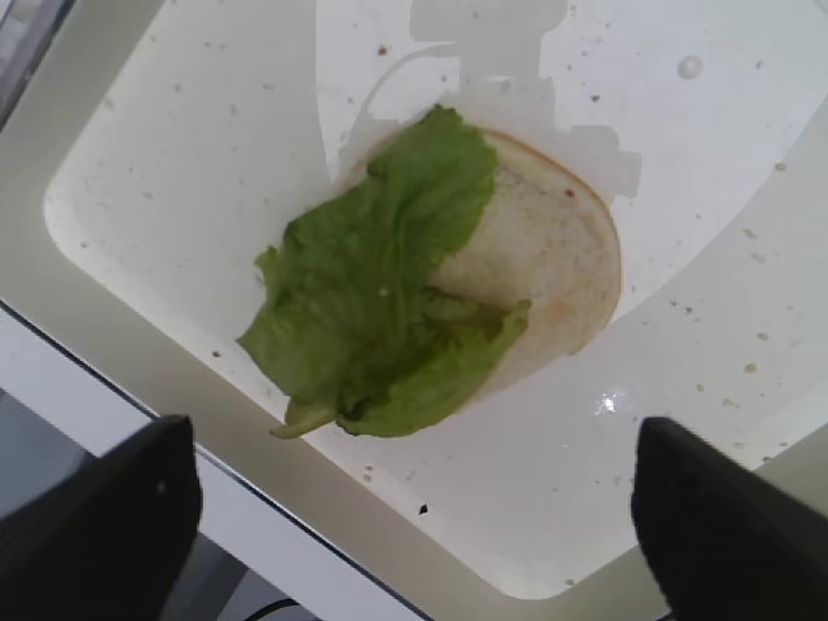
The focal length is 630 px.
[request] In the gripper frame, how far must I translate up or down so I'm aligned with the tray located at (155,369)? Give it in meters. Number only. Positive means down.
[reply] 0.027
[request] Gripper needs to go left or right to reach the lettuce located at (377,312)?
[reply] left
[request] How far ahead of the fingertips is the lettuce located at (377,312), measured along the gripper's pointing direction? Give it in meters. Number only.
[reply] 0.057
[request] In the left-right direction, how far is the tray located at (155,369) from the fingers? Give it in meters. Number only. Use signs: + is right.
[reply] -0.086
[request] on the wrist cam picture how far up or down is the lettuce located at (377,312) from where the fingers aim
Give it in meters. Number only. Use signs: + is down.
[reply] -0.007
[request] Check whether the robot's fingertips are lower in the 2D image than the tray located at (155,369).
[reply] yes
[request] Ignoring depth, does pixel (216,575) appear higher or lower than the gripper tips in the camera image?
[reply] lower
